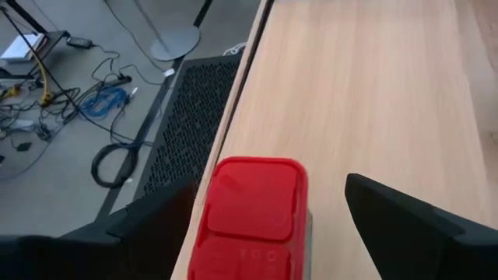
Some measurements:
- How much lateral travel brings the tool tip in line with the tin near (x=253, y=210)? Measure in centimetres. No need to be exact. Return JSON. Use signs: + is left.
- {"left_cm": 1}
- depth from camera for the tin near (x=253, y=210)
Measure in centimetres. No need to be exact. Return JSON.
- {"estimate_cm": 11}
